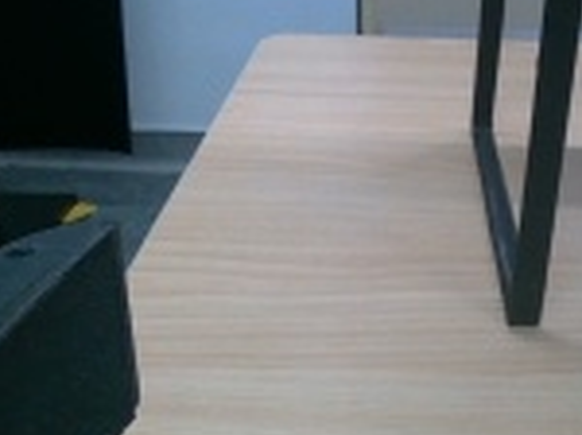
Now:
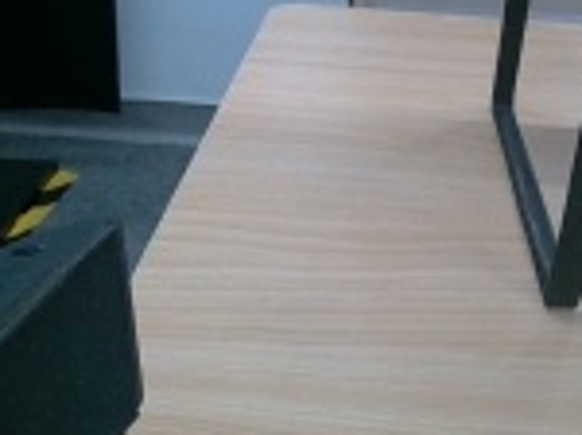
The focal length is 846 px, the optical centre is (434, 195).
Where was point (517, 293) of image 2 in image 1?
[481, 312]
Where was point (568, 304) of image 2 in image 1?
[529, 323]
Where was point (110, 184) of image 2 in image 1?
[127, 215]
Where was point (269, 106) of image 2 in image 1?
[253, 136]
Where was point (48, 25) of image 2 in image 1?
[62, 61]
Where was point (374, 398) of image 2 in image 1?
[331, 419]
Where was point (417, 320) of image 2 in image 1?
[380, 342]
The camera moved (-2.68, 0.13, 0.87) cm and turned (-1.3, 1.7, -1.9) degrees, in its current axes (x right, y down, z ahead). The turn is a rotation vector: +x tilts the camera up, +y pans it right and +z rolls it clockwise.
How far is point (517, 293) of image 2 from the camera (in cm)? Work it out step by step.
Same point in image 1: (481, 312)
Lens distortion: small
With the camera's turn undone = (481, 312) rotated by (1.3, -1.7, 1.9) degrees = (452, 293)
Shift in x = 452 - 517 = -65 px
Pixels from centre = 452 - 434 = 18 px
Depth = (focal length * move right - pixels from centre * move ahead) / shift = (846 * (-2.68) - 18 * 0.87) / (-65) = (-2267.28 - 15.66) / (-65) = -2282.94 / (-65) = 35.1 cm
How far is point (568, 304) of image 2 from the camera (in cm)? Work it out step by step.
Same point in image 1: (529, 323)
Lens distortion: small
With the camera's turn undone = (529, 323) rotated by (1.3, -1.7, 1.9) degrees = (499, 306)
Shift in x = 499 - 568 = -69 px
Pixels from centre = 499 - 434 = 65 px
Depth = (focal length * move right - pixels from centre * move ahead) / shift = (846 * (-2.68) - 65 * 0.87) / (-69) = (-2267.28 - 56.55) / (-69) = -2323.83 / (-69) = 33.7 cm
